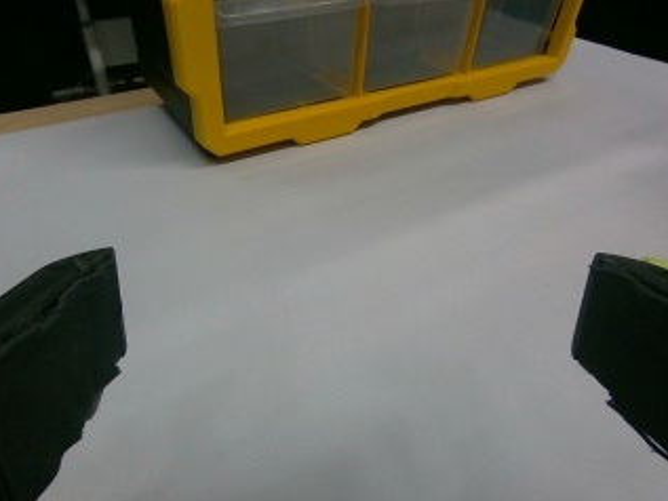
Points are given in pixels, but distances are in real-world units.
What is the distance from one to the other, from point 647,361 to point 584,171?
313 mm

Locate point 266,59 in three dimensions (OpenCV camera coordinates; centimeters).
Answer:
(-4.7, -13.2, 31.3)

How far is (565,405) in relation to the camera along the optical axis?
196mm

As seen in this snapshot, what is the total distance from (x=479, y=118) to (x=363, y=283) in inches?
9.58

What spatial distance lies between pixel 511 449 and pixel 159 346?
0.153m

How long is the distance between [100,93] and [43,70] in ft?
0.591

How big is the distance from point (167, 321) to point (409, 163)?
21.2cm

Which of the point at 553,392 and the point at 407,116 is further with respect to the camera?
the point at 407,116

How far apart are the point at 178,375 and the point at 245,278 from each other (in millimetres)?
65

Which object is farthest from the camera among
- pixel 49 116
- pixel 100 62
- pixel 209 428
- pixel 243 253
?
pixel 100 62

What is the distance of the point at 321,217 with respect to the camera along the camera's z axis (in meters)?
0.287

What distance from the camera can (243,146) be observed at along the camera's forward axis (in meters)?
0.326

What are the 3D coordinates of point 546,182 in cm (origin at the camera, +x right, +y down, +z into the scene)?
(15.2, -4.9, 33.6)

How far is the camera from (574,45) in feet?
1.967

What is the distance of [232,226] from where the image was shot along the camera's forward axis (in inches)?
10.82

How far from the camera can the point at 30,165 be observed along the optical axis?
313 mm

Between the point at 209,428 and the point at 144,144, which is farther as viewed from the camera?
the point at 144,144

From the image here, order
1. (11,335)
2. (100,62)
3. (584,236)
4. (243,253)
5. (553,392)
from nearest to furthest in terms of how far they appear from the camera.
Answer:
(11,335), (553,392), (243,253), (584,236), (100,62)

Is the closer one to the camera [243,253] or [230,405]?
[230,405]

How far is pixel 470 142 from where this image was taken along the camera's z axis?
0.379 m

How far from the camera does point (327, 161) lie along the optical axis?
34.2cm

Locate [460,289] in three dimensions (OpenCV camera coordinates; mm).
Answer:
(66, 21, 245)

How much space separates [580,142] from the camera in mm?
389
